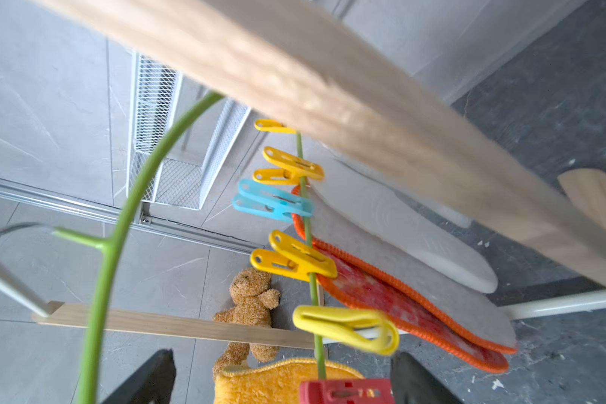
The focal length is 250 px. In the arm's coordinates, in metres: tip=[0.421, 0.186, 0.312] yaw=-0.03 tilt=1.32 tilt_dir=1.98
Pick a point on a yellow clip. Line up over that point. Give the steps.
Yellow clip: pixel (335, 323)
Going straight down, the gripper lands at: (583, 391)
Gap right in the image ~ -0.022 m
Gap up in the image ~ 0.022 m
Image right, in the arm's axes = (cos(yaw), sin(yaw)) = (cos(-0.03), sin(-0.03)) = (1.000, -0.030)
Image up, in the arm's axes = (-sin(yaw), cos(yaw)) = (0.030, 1.000)
Move = gap right * image right + gap up * image up = -0.022 * (1.000, -0.030) + 0.022 * (0.030, 1.000) = (-0.021, 0.023) m
Target = tip + move = (0.421, 0.186) + (-0.021, 0.023) = (0.400, 0.209) m
Distance to move = sqrt((-0.021)**2 + 0.023**2) = 0.031 m
Already lined up (within 0.02 m)? 0.031 >= 0.02, so no
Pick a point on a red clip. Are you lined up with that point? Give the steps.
Red clip: pixel (325, 395)
Going straight down, the gripper lands at: (583, 391)
Gap right in the image ~ -0.027 m
Gap up in the image ~ -0.009 m
Image right, in the arm's axes = (cos(yaw), sin(yaw)) = (cos(-0.03), sin(-0.03)) = (1.000, -0.030)
Image up, in the arm's axes = (-sin(yaw), cos(yaw)) = (0.030, 1.000)
Move = gap right * image right + gap up * image up = -0.027 * (1.000, -0.030) + (-0.009) * (0.030, 1.000) = (-0.027, -0.008) m
Target = tip + move = (0.421, 0.186) + (-0.027, -0.008) = (0.394, 0.178) m
Distance to move = sqrt((-0.027)**2 + (-0.008)**2) = 0.028 m
Lined up (within 0.02 m)? 0.028 >= 0.02, so no
